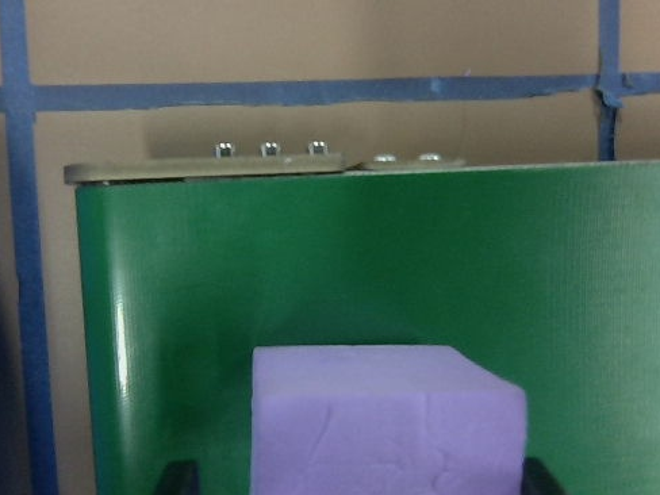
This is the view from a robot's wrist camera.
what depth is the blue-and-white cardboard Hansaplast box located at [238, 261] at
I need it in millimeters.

I don't see the blue-and-white cardboard Hansaplast box anywhere in the frame.

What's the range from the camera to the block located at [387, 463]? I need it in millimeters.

140 millimetres

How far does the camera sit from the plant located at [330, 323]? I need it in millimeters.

I don't see a plant.

